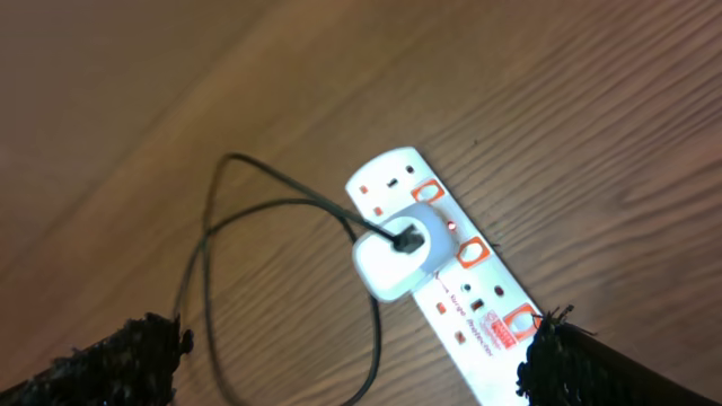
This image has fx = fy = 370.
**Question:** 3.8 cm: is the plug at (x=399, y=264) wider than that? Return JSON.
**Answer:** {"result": true}

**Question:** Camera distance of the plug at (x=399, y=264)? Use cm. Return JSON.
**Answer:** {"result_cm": 23.9}

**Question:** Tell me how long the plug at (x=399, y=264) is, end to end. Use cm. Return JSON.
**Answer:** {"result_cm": 6.8}

